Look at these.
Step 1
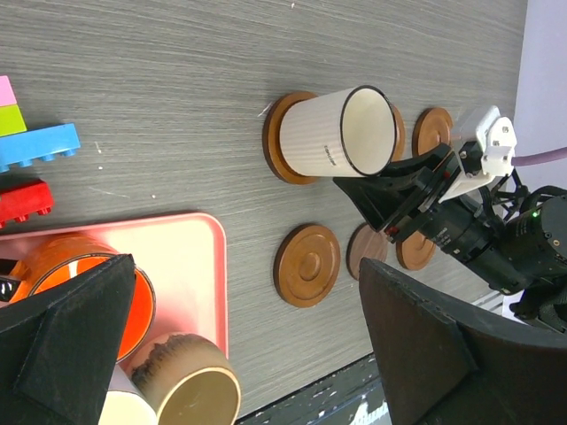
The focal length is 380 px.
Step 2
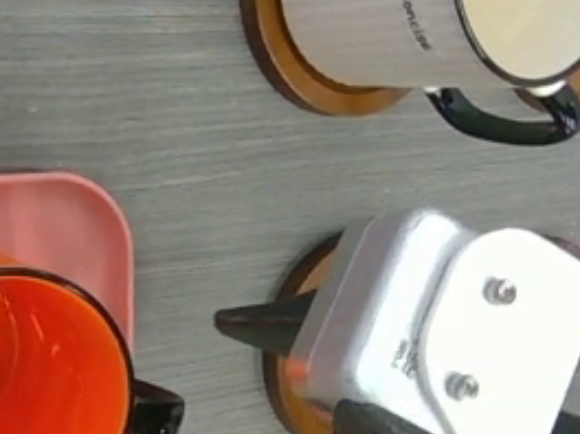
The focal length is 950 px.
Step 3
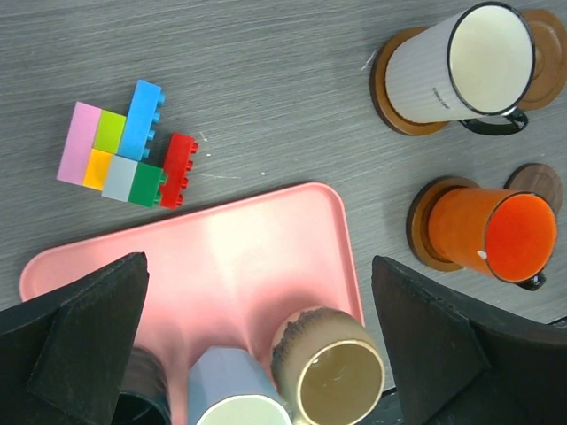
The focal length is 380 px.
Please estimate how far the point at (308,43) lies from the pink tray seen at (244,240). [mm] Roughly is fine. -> 203 mm
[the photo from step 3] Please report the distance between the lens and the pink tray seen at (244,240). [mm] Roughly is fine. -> 379 mm
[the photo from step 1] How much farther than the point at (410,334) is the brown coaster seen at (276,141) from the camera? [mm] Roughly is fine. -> 331 mm
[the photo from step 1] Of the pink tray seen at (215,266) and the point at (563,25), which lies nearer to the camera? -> The pink tray seen at (215,266)
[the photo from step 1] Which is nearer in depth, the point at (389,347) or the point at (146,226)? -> The point at (389,347)
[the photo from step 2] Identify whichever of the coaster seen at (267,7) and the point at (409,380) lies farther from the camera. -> The coaster seen at (267,7)
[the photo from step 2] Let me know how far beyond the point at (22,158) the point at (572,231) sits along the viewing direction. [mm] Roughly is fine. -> 205 mm
